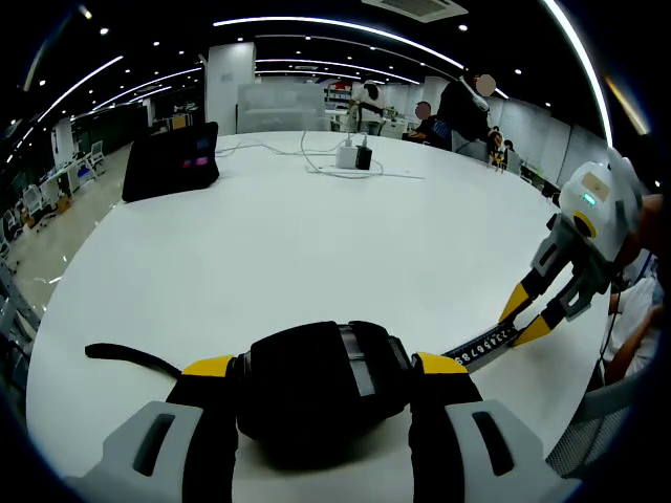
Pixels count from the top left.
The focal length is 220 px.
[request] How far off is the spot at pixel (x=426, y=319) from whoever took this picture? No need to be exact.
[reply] From where the picture was taken, the spot at pixel (x=426, y=319) is about 19 cm away.
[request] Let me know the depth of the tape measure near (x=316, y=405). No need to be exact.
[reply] The depth of the tape measure near (x=316, y=405) is 6 cm.
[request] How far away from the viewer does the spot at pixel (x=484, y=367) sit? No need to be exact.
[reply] The picture puts the spot at pixel (x=484, y=367) at a depth of 15 cm.
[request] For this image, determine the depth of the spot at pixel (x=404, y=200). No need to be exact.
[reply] The camera is separated from the spot at pixel (x=404, y=200) by 39 cm.
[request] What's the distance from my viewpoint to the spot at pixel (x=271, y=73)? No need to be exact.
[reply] The picture puts the spot at pixel (x=271, y=73) at a depth of 455 cm.
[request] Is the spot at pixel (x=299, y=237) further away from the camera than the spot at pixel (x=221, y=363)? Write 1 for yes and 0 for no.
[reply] 1
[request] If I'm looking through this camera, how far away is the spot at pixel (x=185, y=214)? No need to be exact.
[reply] The spot at pixel (x=185, y=214) appears at a camera distance of 29 cm.
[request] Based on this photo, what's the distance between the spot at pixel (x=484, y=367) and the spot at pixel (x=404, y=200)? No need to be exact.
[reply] The vector from the spot at pixel (x=484, y=367) to the spot at pixel (x=404, y=200) has a length of 32 cm.
